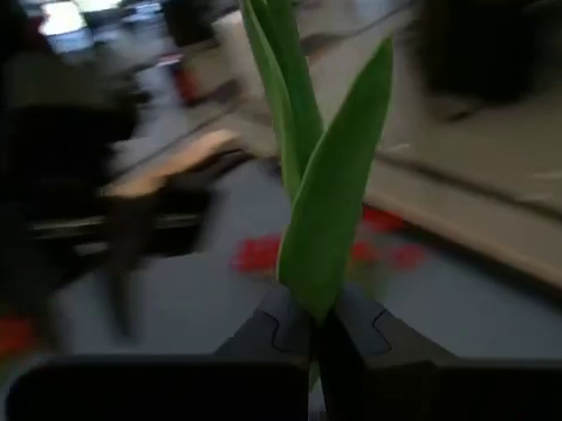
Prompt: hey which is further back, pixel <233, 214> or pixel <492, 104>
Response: pixel <492, 104>

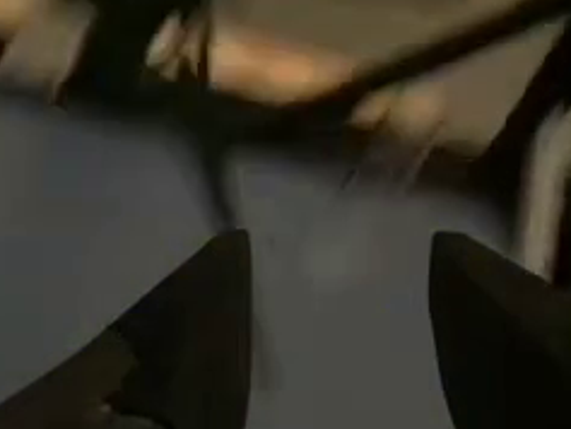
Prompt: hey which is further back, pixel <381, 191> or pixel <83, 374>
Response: pixel <381, 191>

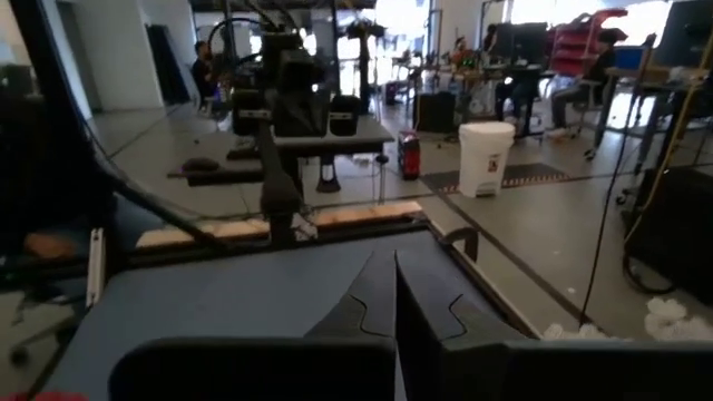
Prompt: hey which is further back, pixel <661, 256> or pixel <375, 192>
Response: pixel <375, 192>

